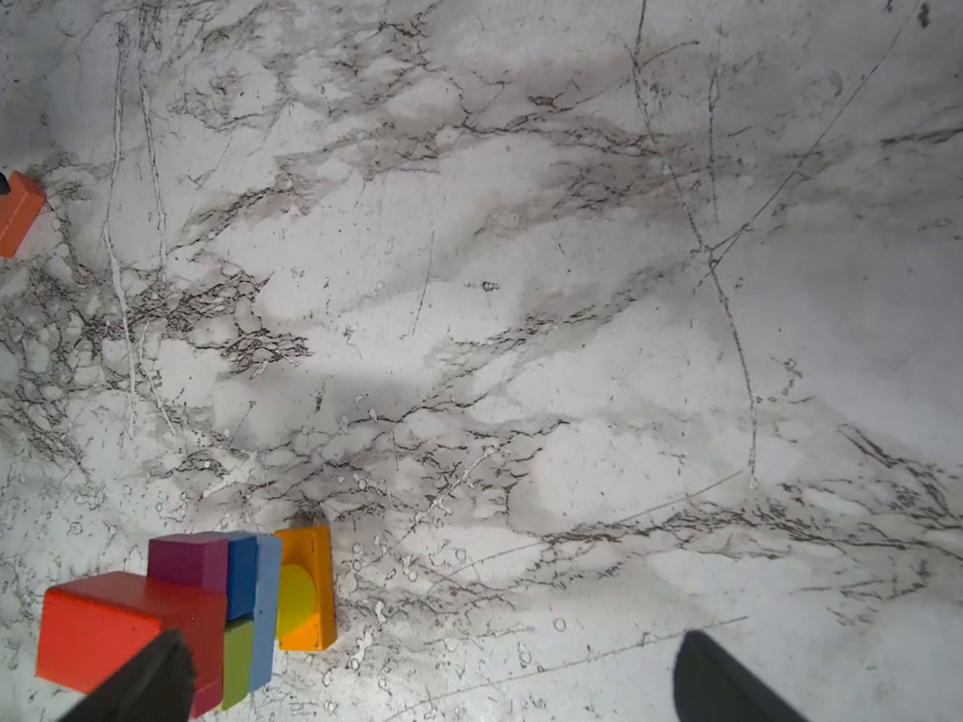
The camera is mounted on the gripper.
How much does the wrist need to advance for the fingertips to be even with the red block at 106,613 in centimeters?
5.6 centimeters
how much do we shift the wrist sideways to center the fingers on the red block at 106,613
(Unit: centimeters)
Left: 10.9 centimeters
